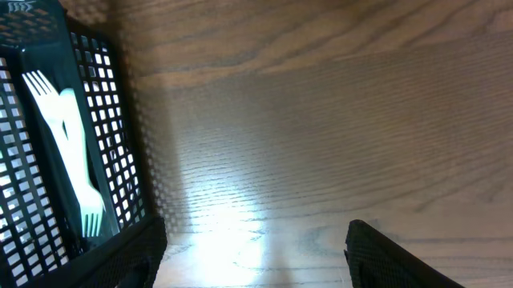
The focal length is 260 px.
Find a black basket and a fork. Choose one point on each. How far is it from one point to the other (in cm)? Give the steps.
Black basket: at (50, 45), depth ≈ 26.3 cm
Fork: at (58, 106), depth ≈ 27.1 cm
Offset in the image plane ≈ 6.2 cm
Depth offset = 27.1 − 26.3 = 0.8 cm
Total distance = √(offset in the image plane² + depth offset²) = √(6.2² + 0.8²) = 6.3 cm
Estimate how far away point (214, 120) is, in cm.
27.9
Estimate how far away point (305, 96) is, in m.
0.269
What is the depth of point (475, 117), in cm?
26.5
